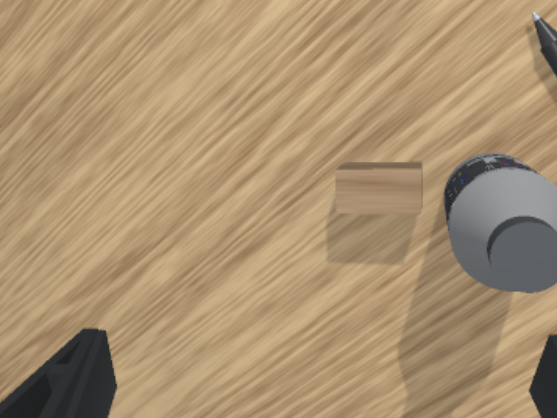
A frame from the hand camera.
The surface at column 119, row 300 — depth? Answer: 456mm
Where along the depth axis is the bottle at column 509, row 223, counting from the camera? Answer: 236mm
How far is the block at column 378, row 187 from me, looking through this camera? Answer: 346mm
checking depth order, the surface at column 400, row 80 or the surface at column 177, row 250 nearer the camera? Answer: the surface at column 400, row 80
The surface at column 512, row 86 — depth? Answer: 353mm
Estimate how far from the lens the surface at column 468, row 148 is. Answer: 367mm
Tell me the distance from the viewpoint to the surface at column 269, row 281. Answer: 420mm
